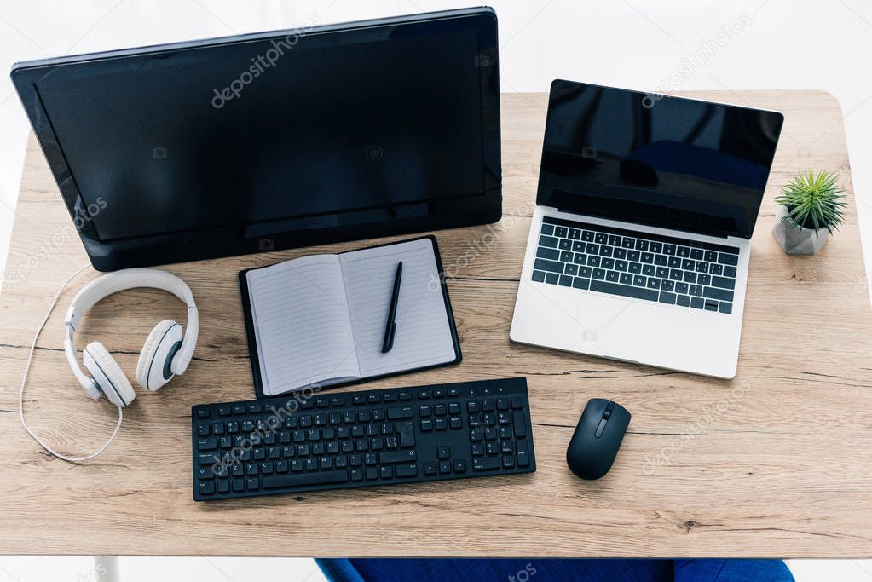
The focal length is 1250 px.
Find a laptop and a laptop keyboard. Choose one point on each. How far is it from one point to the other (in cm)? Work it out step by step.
Laptop: pixel (643, 227), depth ≈ 169.9 cm
Laptop keyboard: pixel (636, 265), depth ≈ 167.7 cm
Gap in the image plane ≈ 5.4 cm
Depth gap = 169.9 − 167.7 = 2.2 cm
Distance = √(gap in the image plane² + depth gap²) = √(5.4² + 2.2²) = 5.8 cm
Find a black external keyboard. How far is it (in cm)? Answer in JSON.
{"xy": [361, 438], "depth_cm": 159.7}
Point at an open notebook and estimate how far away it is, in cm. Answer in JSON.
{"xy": [346, 316], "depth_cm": 167.5}
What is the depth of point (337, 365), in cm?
164.2
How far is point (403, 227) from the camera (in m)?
1.727
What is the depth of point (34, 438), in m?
1.616
